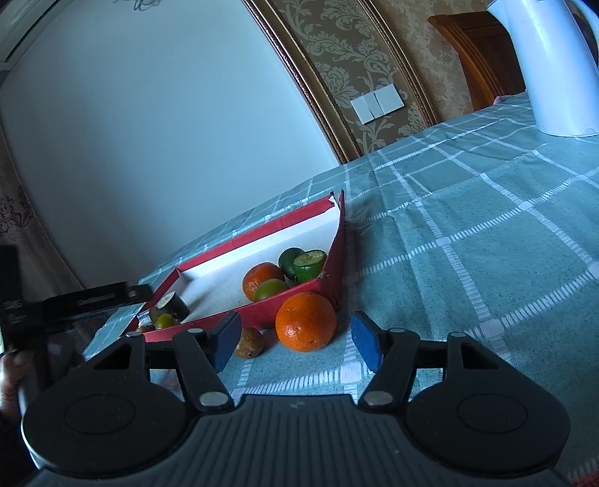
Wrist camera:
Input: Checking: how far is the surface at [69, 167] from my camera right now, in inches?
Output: 34.1
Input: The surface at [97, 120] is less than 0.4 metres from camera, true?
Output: No
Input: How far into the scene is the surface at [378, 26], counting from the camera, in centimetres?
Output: 71.4
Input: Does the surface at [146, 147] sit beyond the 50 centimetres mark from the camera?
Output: Yes
